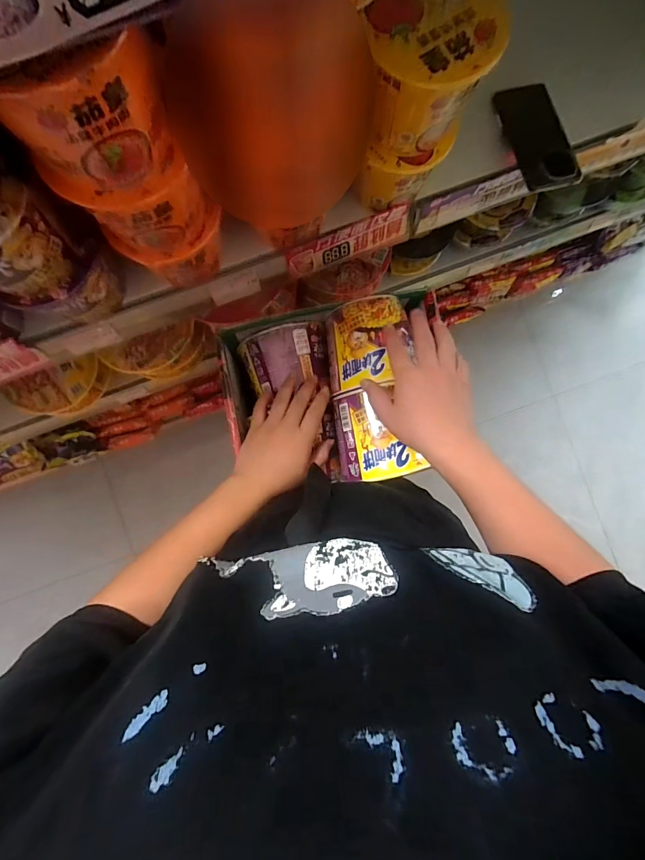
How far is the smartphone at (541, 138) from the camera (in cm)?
54.2
